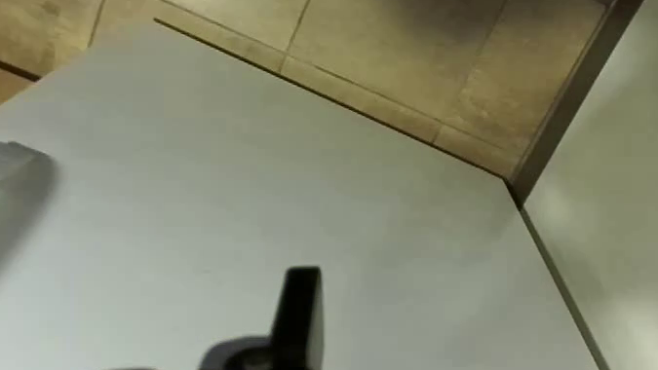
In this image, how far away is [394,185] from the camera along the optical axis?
44.68 inches

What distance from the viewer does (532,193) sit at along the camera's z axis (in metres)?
1.419

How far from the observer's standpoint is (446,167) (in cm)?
136.5

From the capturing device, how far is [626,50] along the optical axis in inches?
51.10

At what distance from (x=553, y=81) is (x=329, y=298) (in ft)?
3.044

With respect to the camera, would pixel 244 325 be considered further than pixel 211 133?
No

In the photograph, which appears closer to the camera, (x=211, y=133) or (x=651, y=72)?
(x=211, y=133)

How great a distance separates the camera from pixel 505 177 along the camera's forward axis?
1.543 metres

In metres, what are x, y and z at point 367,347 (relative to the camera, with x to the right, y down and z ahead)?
(0.037, 0.158, 0.685)

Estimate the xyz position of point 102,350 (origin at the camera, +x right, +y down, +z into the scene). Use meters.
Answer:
(-0.165, 0.122, 0.536)

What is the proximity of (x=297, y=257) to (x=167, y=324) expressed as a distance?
0.723 ft

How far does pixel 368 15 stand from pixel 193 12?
0.339 metres

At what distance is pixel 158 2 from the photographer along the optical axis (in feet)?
4.651

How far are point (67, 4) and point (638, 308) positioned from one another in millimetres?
1151

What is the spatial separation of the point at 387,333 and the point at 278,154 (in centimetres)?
38.8

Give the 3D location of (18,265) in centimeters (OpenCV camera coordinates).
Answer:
(-24.4, 6.4, 58.4)

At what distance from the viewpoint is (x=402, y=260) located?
35.32 inches

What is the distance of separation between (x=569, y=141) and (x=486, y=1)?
0.322m

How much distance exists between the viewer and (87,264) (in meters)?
0.622

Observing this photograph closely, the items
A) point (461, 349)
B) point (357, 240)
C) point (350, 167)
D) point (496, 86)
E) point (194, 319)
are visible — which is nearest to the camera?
point (194, 319)

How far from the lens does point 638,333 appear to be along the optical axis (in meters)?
0.911

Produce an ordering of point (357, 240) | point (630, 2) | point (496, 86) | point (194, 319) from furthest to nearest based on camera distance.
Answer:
point (496, 86)
point (630, 2)
point (357, 240)
point (194, 319)

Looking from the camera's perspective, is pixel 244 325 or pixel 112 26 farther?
pixel 112 26
